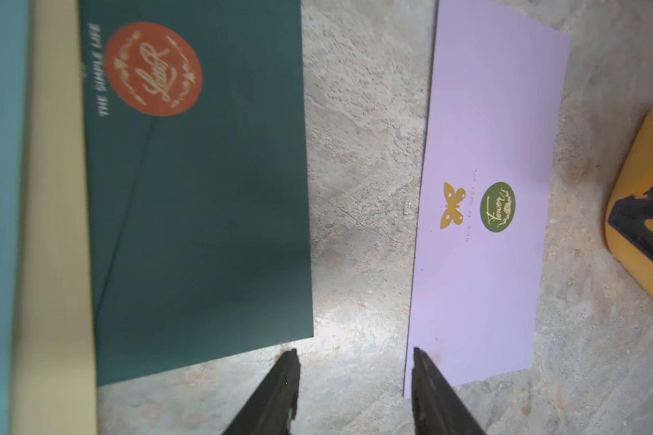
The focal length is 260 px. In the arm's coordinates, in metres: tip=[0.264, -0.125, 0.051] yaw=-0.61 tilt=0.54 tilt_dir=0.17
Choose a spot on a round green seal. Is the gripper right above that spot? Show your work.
Round green seal: at (498, 198)
Spot straight below the gripper: (327, 308)
Gap right in the picture ~ 0.113 m
Gap up in the picture ~ 0.049 m
Picture right, in the arm's axes = (cos(yaw), sin(yaw)) = (cos(-0.61), sin(-0.61)) = (0.820, -0.573)
Picture up, in the arm's axes = (-sin(yaw), cos(yaw)) = (0.573, 0.820)
Move = gap right * picture right + gap up * picture up = 0.113 * (0.820, -0.573) + 0.049 * (0.573, 0.820) = (0.121, -0.025) m
New position = tip + move = (0.264, -0.125) + (0.121, -0.025) = (0.385, -0.150) m
Distance to move = sqrt(0.121**2 + (-0.025)**2) = 0.124 m
Lined up (within 0.02 m)? 0.124 >= 0.02, so no
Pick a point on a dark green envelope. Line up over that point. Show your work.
Dark green envelope: at (198, 177)
Spot straight below the gripper: (327, 308)
Gap right in the picture ~ -0.052 m
Gap up in the picture ~ 0.062 m
Picture right, in the arm's axes = (cos(yaw), sin(yaw)) = (cos(-0.61), sin(-0.61)) = (0.820, -0.573)
Picture up, in the arm's axes = (-sin(yaw), cos(yaw)) = (0.573, 0.820)
Move = gap right * picture right + gap up * picture up = -0.052 * (0.820, -0.573) + 0.062 * (0.573, 0.820) = (-0.007, 0.081) m
New position = tip + move = (0.264, -0.125) + (-0.007, 0.081) = (0.257, -0.044) m
Distance to move = sqrt((-0.007)**2 + 0.081**2) = 0.081 m
Lined up before the move (within 0.02 m)? 0.081 >= 0.02, so no
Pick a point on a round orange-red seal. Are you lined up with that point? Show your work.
Round orange-red seal: at (153, 71)
Spot straight below the gripper: (327, 308)
Gap right in the picture ~ -0.063 m
Gap up in the picture ~ 0.097 m
Picture right, in the arm's axes = (cos(yaw), sin(yaw)) = (cos(-0.61), sin(-0.61)) = (0.820, -0.573)
Picture up, in the arm's axes = (-sin(yaw), cos(yaw)) = (0.573, 0.820)
Move = gap right * picture right + gap up * picture up = -0.063 * (0.820, -0.573) + 0.097 * (0.573, 0.820) = (0.004, 0.116) m
New position = tip + move = (0.264, -0.125) + (0.004, 0.116) = (0.268, -0.009) m
Distance to move = sqrt(0.004**2 + 0.116**2) = 0.116 m
Lined up (within 0.02 m)? 0.116 >= 0.02, so no
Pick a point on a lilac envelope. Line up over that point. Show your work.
Lilac envelope: at (501, 58)
Spot straight below the gripper: (327, 308)
Gap right in the picture ~ 0.107 m
Gap up in the picture ~ 0.127 m
Picture right, in the arm's axes = (cos(yaw), sin(yaw)) = (cos(-0.61), sin(-0.61)) = (0.820, -0.573)
Picture up, in the arm's axes = (-sin(yaw), cos(yaw)) = (0.573, 0.820)
Move = gap right * picture right + gap up * picture up = 0.107 * (0.820, -0.573) + 0.127 * (0.573, 0.820) = (0.161, 0.043) m
New position = tip + move = (0.264, -0.125) + (0.161, 0.043) = (0.425, -0.082) m
Distance to move = sqrt(0.161**2 + 0.043**2) = 0.167 m
Lined up before the move (within 0.02 m)? 0.167 >= 0.02, so no
